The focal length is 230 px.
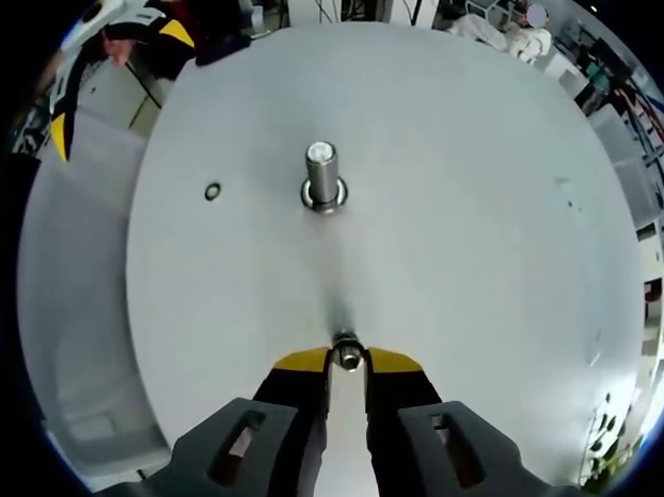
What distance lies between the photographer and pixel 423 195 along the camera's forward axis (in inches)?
7.20

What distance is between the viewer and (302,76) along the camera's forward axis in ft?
0.752

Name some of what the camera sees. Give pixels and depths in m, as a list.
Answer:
- large upright bolt (321, 175): 0.131 m
- small washer (349, 356): 0.119 m
- loose washer (211, 192): 0.189 m

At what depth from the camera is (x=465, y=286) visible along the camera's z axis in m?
0.163

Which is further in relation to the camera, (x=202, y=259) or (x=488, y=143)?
(x=488, y=143)

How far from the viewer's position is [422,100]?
216mm

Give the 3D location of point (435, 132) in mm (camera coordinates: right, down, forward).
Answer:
(109, -124, 202)

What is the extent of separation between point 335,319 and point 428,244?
0.094m

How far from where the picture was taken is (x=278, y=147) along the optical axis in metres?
0.198

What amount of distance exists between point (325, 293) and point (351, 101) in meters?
0.203

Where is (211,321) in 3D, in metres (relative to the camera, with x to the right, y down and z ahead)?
(-0.098, 0.059, 0.161)

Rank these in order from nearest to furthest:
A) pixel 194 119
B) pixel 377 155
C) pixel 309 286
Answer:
pixel 309 286 < pixel 377 155 < pixel 194 119

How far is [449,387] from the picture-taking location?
0.142 meters

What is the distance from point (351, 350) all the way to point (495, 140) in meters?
0.284

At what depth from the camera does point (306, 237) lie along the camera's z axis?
17.6 cm

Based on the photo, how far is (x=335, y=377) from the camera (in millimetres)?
149

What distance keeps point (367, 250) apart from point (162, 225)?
0.201 metres

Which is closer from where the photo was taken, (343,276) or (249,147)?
(343,276)
